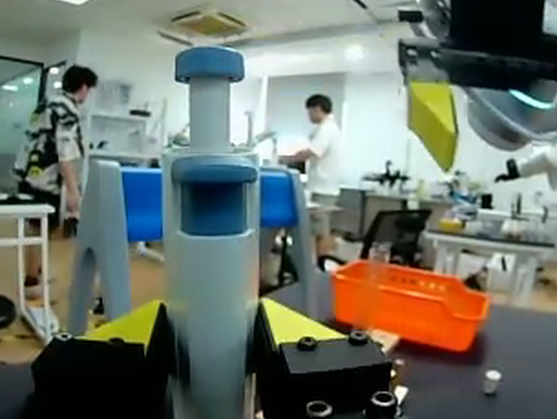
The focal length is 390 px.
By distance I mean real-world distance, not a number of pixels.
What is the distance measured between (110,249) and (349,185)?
5.436 metres

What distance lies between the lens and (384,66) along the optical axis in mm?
5084

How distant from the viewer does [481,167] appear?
4603 mm

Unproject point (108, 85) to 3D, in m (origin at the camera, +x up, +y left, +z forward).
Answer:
(1.563, 2.135, 4.401)

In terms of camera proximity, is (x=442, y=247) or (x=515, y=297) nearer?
(x=442, y=247)

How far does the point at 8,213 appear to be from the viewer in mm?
1361

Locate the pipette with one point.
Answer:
[209,251]

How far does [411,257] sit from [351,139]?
134.70 inches

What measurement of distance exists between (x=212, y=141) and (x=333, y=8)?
4013 mm

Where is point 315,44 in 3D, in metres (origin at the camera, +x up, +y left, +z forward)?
(1.959, -0.494, 4.394)

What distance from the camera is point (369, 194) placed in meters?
4.382

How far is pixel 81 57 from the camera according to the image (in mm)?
4146

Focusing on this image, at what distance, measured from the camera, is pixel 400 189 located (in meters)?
4.645

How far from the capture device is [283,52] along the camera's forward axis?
15.587 ft

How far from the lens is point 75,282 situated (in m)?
0.349

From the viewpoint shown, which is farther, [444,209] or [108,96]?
[108,96]

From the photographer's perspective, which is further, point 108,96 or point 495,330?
point 108,96

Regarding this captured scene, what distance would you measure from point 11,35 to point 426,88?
5.940m
